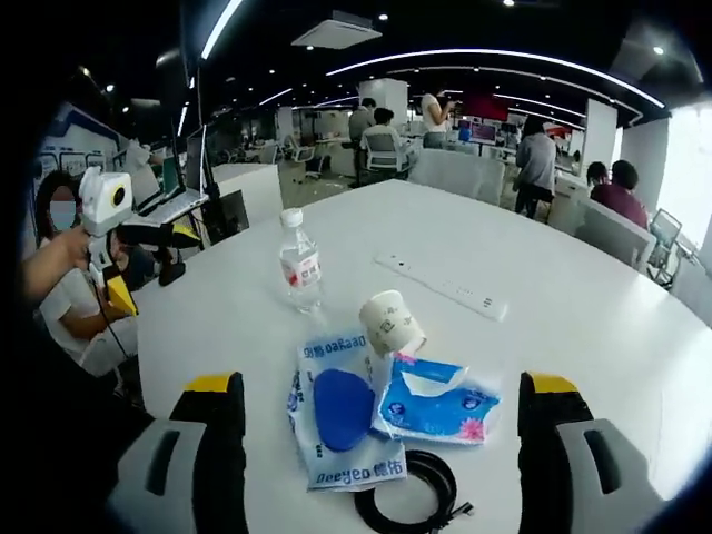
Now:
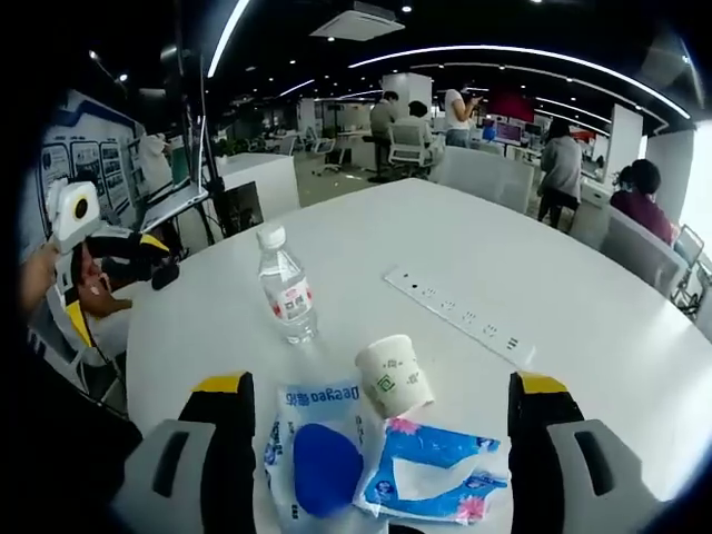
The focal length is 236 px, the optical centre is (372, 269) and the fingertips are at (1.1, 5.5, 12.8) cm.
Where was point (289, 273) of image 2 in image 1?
[305, 247]
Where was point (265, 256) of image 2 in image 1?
[285, 234]
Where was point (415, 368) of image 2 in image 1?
[408, 314]
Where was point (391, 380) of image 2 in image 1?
[391, 322]
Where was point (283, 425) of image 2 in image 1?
[303, 375]
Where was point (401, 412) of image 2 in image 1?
[401, 346]
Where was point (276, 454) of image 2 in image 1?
[298, 401]
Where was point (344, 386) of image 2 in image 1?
[352, 336]
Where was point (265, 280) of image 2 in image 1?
[285, 255]
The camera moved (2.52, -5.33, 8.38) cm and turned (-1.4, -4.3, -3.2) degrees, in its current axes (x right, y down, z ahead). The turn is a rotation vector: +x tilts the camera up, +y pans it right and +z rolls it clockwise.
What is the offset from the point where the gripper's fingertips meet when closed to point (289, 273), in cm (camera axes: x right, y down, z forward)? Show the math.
In image 1: (305, 247)
Lens distortion: small
Corrected for the turn = (305, 247) rotated by (1.4, 4.3, 3.2) degrees = (325, 238)
Disparity in x = 325 - 289 = 36 px
Pixels from centre = 325 - 372 = -47 px
Depth = (focal length * move right - pixels from centre * move ahead) / disparity = (236 * 2.52 - (-47) * 8.38) / 36 = (594.72 - (-393.86)) / 36 = 988.58 / 36 = 27.5 cm
Right of the camera ~ -10.1 cm
Down from the camera ~ 0.4 cm
Offset = (right, down, depth) - fingertips = (-10.1, 0.4, 27.5) - (1.1, 5.5, 12.8) = (-11.2, -5.1, 14.7) cm
Would the fingertips close on that exact spot? no
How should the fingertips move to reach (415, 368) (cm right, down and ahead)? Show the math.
In image 1: (408, 314)
Lens distortion: too large to triangulate
Depth ~ 24.6 cm
Right of the camera ~ 4.8 cm
Down from the camera ~ 11.2 cm
Offset = (right, down, depth) - fingertips = (4.8, 11.2, 24.6) - (1.1, 5.5, 12.8) = (3.7, 5.7, 11.8) cm
Would the fingertips close on that exact spot? no
